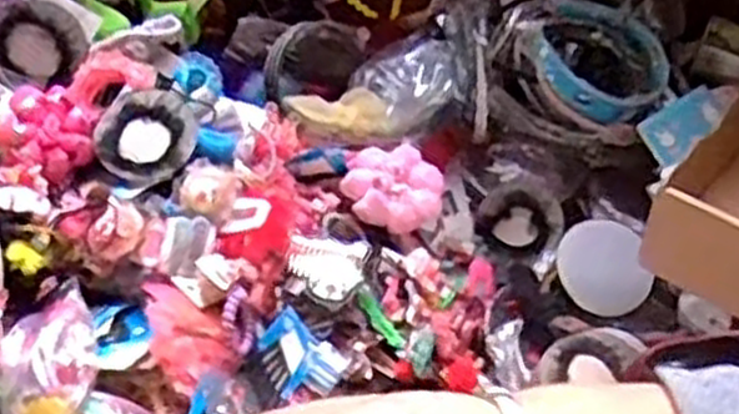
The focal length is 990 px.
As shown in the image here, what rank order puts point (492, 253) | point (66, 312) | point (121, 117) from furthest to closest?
point (492, 253) > point (121, 117) > point (66, 312)

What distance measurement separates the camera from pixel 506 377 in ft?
3.004

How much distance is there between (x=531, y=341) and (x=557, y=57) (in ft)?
0.971

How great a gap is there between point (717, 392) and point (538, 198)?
2.512ft

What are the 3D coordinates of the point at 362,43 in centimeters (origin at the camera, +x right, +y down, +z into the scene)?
(-0.9, -20.4, 122.4)

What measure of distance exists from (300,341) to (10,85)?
370mm

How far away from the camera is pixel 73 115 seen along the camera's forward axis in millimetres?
927

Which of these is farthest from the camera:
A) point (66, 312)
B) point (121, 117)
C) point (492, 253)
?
point (492, 253)

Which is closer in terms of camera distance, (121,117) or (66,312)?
(66,312)

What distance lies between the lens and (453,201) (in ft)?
3.639

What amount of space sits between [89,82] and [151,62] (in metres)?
0.087

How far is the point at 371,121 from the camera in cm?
107.6

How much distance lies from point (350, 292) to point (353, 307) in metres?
0.032

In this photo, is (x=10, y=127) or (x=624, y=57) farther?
(x=624, y=57)

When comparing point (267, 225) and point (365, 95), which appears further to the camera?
point (365, 95)

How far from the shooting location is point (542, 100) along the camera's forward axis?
1056mm

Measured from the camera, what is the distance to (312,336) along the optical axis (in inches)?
35.19

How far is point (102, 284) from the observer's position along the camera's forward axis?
92.8 cm

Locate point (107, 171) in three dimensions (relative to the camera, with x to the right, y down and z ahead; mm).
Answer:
(-246, -34, 935)

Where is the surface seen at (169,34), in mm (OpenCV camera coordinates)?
(-206, -178, 1019)

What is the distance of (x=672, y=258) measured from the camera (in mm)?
791

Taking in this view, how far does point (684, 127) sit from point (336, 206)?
366mm

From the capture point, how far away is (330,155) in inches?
39.56
